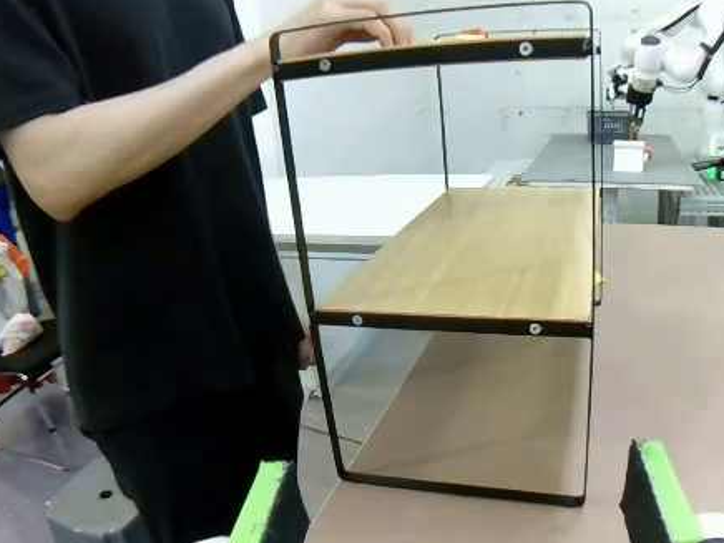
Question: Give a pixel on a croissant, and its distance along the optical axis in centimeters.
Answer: The camera can't see the croissant from here.

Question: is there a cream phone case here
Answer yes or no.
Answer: no

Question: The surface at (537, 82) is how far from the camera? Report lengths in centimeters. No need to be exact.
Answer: 329 cm

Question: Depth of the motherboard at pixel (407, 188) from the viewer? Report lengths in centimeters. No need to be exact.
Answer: I can't spot any motherboard.

